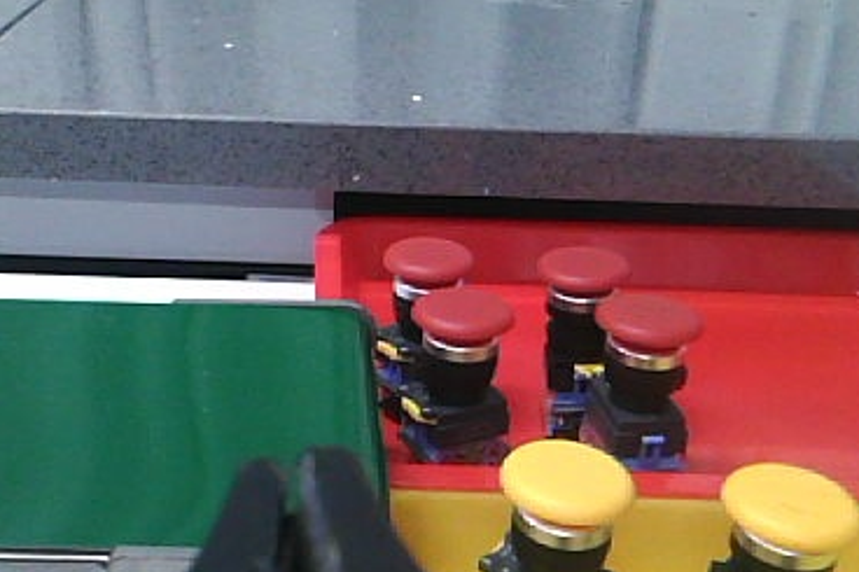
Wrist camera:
To centre the yellow button at x=573, y=484 in view, should the wrist camera pan left or right?
right
If only the left half of the picture were kept, would the yellow button at x=573, y=484 be cropped out?
yes
